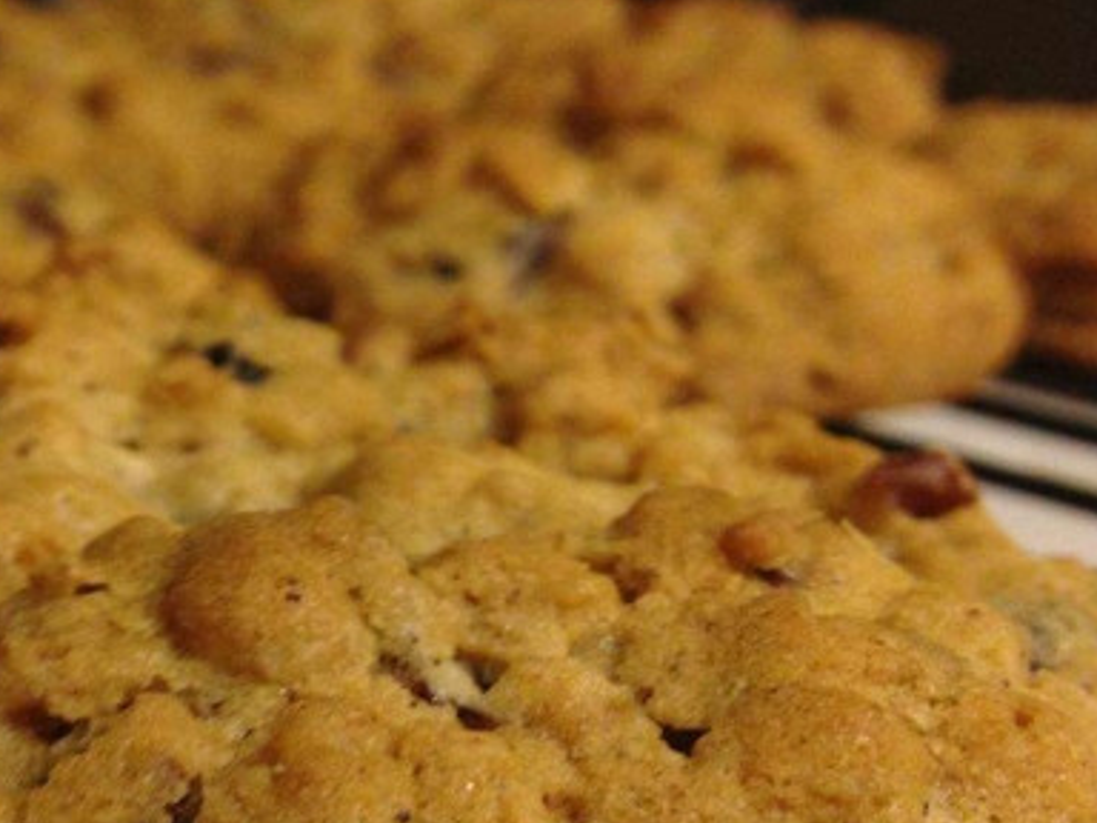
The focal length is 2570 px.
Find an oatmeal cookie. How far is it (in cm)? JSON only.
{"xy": [449, 58], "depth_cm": 22.3}
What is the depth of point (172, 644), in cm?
13.6
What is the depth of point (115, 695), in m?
0.134
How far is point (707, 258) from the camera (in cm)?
18.3
